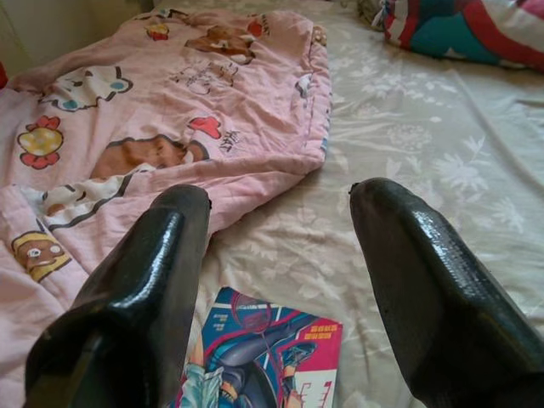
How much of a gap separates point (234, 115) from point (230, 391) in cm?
48.3

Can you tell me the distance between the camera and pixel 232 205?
1.488ft

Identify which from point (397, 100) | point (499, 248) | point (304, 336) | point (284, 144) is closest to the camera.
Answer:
point (304, 336)

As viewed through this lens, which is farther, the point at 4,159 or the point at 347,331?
the point at 4,159

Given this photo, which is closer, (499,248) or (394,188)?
(394,188)

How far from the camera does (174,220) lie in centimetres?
7.2

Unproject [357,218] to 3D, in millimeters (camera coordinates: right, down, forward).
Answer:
(26, 5, 101)

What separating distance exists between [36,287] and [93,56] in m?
0.660

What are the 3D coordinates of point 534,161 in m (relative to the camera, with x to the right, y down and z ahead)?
(0.472, -0.070, 0.604)

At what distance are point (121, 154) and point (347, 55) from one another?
65.1 cm

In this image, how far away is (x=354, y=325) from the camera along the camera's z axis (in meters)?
0.386

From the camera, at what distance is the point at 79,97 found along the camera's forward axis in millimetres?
685

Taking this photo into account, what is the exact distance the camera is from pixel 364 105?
729 mm

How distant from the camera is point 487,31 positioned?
31.84 inches

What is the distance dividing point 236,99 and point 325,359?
20.47 inches

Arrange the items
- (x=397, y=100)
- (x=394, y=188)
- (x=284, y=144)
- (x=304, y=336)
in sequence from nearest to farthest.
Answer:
(x=394, y=188)
(x=304, y=336)
(x=284, y=144)
(x=397, y=100)

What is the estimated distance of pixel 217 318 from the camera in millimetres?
370

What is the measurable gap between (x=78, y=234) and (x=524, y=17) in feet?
3.305

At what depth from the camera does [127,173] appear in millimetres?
526

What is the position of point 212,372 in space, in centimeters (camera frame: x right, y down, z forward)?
(-5.8, 16.9, 33.3)

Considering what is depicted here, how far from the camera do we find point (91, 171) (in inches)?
20.97

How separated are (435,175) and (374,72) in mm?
382

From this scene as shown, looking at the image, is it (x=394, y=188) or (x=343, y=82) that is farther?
(x=343, y=82)
